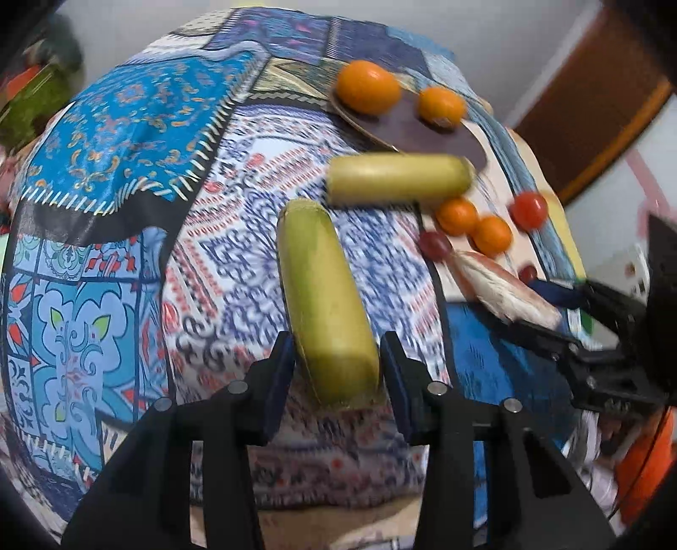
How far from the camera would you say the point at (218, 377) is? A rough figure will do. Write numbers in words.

Four inches.

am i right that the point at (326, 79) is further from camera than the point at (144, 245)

Yes.

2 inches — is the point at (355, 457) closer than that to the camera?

No.

